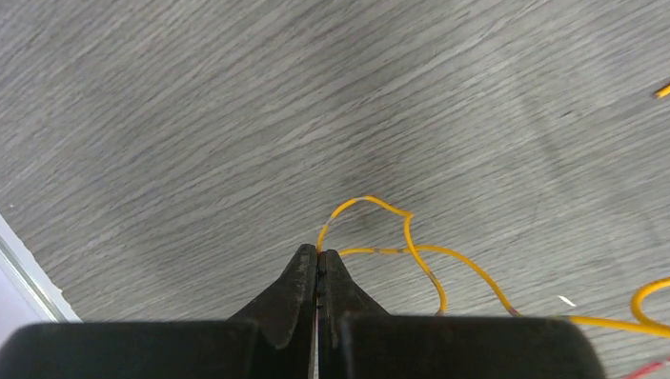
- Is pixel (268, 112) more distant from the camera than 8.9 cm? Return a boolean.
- True
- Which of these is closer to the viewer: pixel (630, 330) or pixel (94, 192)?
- Pixel (630, 330)
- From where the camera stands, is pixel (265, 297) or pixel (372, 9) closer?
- Pixel (265, 297)
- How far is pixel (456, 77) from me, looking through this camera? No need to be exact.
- About 14 cm
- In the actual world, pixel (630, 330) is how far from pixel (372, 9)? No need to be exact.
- About 15 cm
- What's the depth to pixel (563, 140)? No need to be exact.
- About 14 cm
